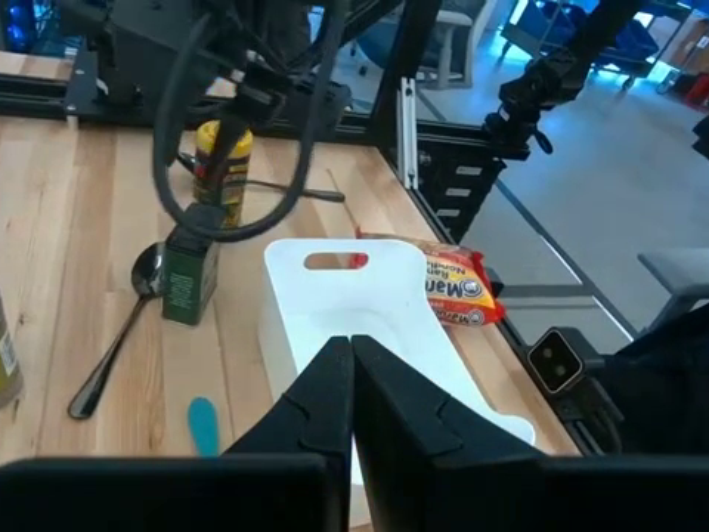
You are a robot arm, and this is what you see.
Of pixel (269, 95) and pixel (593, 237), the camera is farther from pixel (593, 237).
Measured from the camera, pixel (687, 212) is 10.2 ft away.
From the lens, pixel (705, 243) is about 9.2 ft away.
